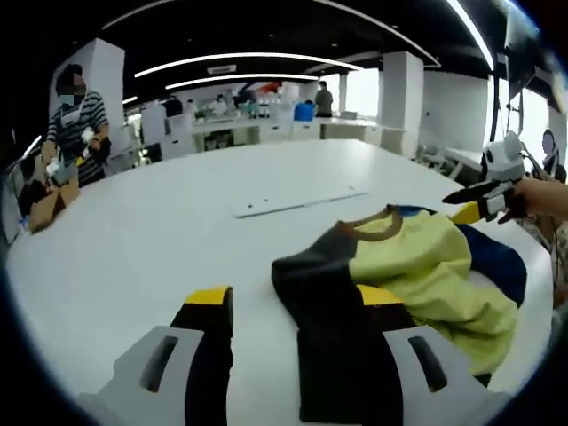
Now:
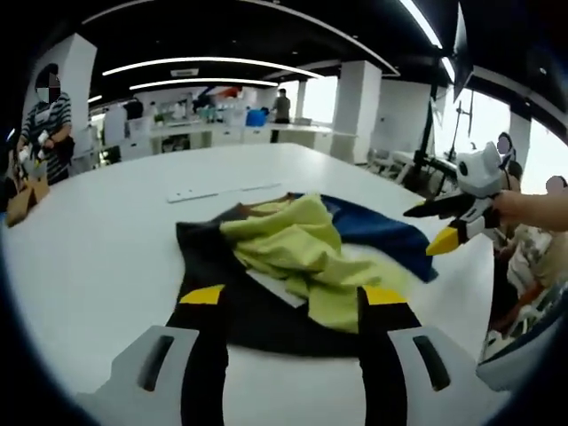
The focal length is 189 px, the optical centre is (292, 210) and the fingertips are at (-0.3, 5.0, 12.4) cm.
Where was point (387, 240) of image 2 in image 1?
[495, 267]
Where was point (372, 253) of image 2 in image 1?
[482, 279]
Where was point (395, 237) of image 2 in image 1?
[501, 262]
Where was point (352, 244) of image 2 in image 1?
[471, 272]
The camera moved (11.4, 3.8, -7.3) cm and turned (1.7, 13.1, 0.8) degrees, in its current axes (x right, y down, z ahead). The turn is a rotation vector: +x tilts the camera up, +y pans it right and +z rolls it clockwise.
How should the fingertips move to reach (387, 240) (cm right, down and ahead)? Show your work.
Match in image 1: (495, 267)
Lens distortion: too large to triangulate
Estimated depth ≈ 28.8 cm
Right of the camera ≈ 16.1 cm
Down from the camera ≈ 5.2 cm
Offset = (right, down, depth) − fingertips = (16.1, 5.2, 28.8) − (-0.3, 5.0, 12.4) = (16.4, 0.2, 16.4) cm
Is that point where the fingertips would close? no
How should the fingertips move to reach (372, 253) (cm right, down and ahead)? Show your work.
Match in image 1: (482, 279)
Lens distortion: too large to triangulate
Estimated depth ≈ 28.4 cm
Right of the camera ≈ 13.1 cm
Down from the camera ≈ 7.0 cm
Offset = (right, down, depth) − fingertips = (13.1, 7.0, 28.4) − (-0.3, 5.0, 12.4) = (13.4, 2.0, 16.0) cm
Is that point where the fingertips would close? no
